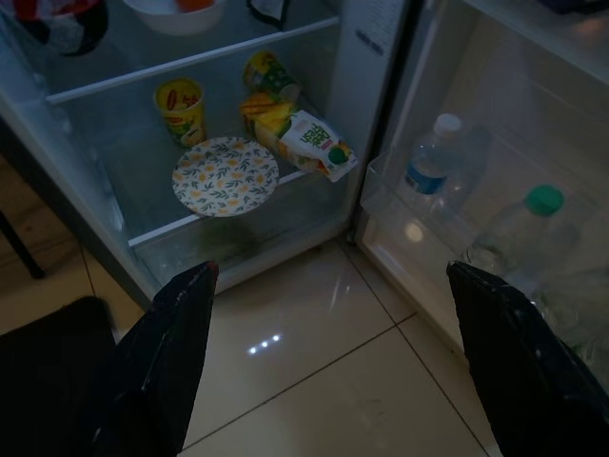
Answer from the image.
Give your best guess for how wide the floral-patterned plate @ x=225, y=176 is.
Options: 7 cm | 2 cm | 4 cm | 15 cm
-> 15 cm
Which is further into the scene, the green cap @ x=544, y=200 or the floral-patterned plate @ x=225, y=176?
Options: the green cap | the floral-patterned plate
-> the floral-patterned plate
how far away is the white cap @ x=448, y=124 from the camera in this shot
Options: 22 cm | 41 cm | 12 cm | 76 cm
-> 41 cm
